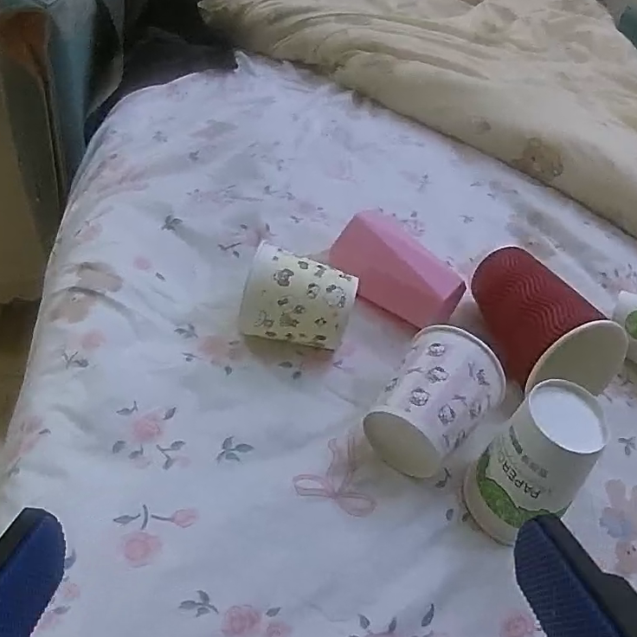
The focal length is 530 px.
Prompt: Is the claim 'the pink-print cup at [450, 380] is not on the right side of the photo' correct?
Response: no

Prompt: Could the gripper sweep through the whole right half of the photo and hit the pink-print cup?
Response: yes

